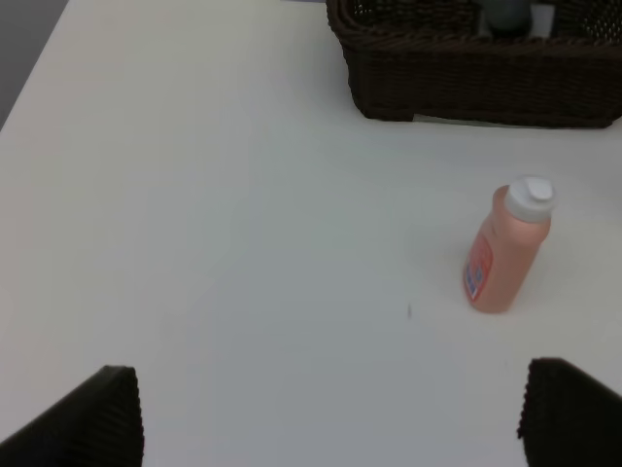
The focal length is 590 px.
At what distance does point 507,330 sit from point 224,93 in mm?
329

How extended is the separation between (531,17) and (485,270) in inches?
8.47

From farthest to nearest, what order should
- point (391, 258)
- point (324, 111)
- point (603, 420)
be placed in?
point (324, 111) → point (391, 258) → point (603, 420)

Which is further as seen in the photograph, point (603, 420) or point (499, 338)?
point (499, 338)

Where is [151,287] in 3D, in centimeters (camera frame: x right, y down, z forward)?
(-11.8, 3.6, 42.1)

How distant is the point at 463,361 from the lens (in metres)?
0.390

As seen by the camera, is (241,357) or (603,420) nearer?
(603,420)

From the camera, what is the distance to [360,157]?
508mm

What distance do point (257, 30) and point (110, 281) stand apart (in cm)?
32.5

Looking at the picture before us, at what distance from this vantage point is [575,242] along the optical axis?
45.2cm

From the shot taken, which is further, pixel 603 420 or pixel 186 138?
pixel 186 138

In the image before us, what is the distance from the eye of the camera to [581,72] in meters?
0.463

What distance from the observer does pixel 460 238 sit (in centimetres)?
45.4

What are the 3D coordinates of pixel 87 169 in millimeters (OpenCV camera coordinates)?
(-188, -55, 489)

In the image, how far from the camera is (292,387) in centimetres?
37.8

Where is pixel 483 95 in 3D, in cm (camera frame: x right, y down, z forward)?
(13.9, -11.7, 49.4)

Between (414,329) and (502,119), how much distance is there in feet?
0.734

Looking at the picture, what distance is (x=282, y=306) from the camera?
0.414 m

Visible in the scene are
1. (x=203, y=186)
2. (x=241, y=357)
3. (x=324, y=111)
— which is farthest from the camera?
(x=324, y=111)

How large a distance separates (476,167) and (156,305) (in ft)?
0.929

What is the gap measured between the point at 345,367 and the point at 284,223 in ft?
0.424

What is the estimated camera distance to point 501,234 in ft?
1.148

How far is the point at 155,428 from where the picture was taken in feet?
1.179
